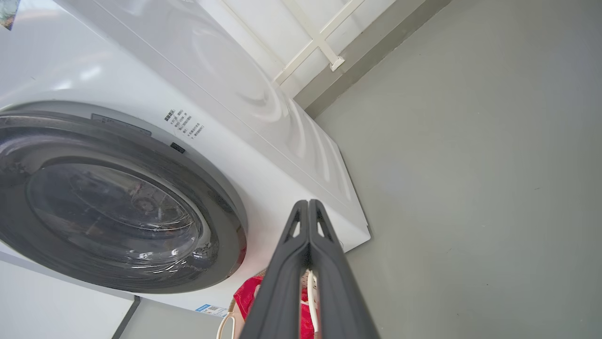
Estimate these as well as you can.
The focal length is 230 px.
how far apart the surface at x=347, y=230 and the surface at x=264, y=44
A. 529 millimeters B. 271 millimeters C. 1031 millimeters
C. 1031 millimeters
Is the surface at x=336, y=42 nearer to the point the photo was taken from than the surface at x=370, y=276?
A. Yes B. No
B. No
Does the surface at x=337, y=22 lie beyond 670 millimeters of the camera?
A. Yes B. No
A. Yes
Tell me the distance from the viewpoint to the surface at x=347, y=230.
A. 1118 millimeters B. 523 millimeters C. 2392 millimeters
B. 523 millimeters
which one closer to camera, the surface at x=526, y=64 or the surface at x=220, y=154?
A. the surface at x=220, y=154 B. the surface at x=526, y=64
A. the surface at x=220, y=154
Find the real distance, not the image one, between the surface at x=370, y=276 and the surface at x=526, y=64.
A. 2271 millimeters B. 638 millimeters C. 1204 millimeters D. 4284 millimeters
B. 638 millimeters
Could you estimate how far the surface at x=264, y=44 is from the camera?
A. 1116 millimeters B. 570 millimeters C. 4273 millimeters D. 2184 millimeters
A. 1116 millimeters
